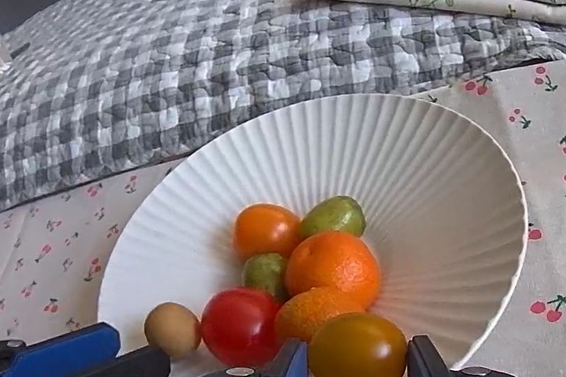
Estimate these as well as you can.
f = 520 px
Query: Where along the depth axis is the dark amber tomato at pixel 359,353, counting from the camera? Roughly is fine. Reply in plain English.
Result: I'd estimate 135 millimetres.
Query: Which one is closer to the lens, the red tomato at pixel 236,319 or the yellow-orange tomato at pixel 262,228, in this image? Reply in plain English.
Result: The red tomato is nearer the lens.
